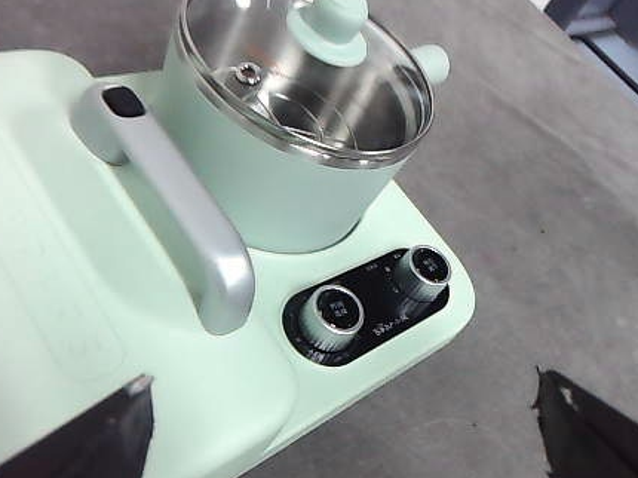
1. How far does the spot at column 442, row 229 lie from the point of view of this shot? In cm, please. Just the number.
57.5
2. Depth estimate for the spot at column 155, row 269, please. In cm, please. Just the number.
32.6
3. Kindly provide the distance between the spot at column 73, row 310 and the spot at column 420, row 198. In cm, please. Just the number.
35.7
4. Which lies at a shorter distance from the camera: the spot at column 79, row 5 or the spot at column 395, row 296?
spot at column 395, row 296
5. Depth estimate for the spot at column 73, row 310, please. In cm, please. Just the number.
29.8
6. From this vantage point, how far off is the spot at column 617, row 438? In cm, please. Just the number.
9.2
